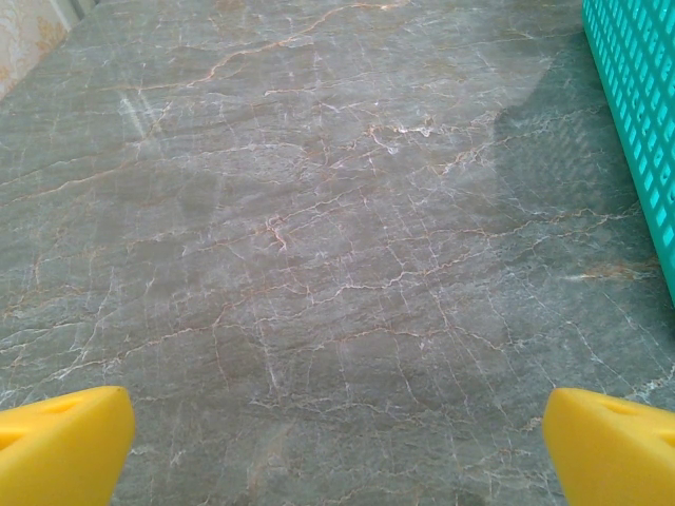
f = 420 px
From where the picture was taken, the point at (320, 370) is about 16.2 cm away.
The range from the camera to the point at (58, 393) is 16.2 cm.
distance from the point at (85, 127) to the point at (232, 279) is roughly 16.7 cm
